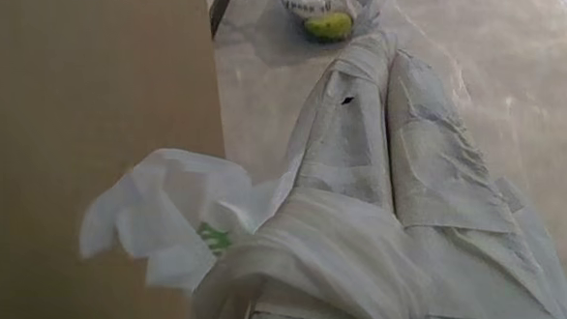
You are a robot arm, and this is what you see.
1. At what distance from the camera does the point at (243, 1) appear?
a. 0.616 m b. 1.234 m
b. 1.234 m
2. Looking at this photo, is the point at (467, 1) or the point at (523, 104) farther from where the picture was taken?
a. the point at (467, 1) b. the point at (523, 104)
a. the point at (467, 1)
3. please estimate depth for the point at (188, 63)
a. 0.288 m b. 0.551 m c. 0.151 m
b. 0.551 m
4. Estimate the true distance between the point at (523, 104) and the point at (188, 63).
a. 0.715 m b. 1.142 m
a. 0.715 m
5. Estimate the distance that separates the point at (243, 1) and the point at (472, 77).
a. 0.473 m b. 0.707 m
a. 0.473 m
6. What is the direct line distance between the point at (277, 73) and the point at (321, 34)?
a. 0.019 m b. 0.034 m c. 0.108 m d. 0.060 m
c. 0.108 m
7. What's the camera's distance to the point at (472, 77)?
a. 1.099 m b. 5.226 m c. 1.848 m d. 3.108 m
a. 1.099 m
